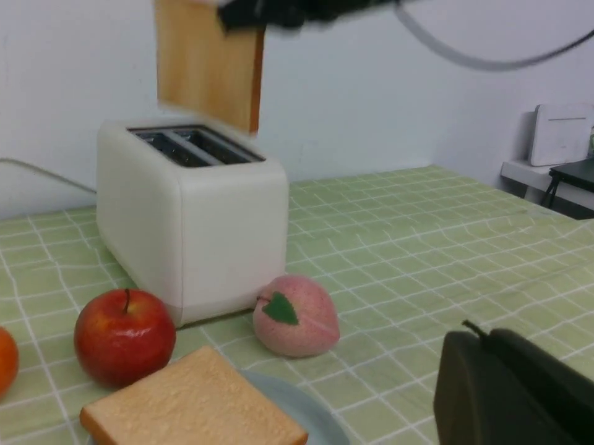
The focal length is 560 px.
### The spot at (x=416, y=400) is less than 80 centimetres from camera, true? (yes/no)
yes

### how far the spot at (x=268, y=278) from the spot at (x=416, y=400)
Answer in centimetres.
about 17.3 centimetres

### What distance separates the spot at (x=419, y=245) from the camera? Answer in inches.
about 32.7 inches

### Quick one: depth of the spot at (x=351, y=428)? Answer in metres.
about 0.447 metres

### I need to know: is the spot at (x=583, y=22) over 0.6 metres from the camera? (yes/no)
yes

